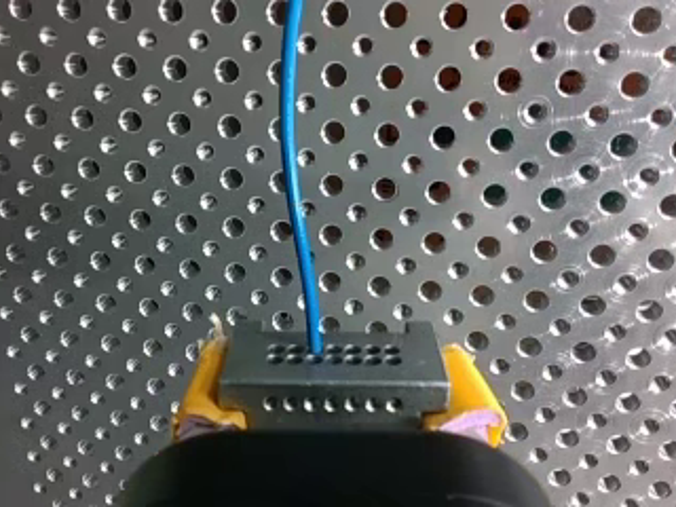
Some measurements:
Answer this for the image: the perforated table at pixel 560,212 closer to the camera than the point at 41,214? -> yes
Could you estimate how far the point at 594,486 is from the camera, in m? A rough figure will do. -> The point at 594,486 is at a depth of 0.27 metres.
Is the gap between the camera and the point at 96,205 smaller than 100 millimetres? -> no
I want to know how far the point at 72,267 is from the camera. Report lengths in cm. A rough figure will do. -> The estimated depth of the point at 72,267 from the camera is 28 centimetres.
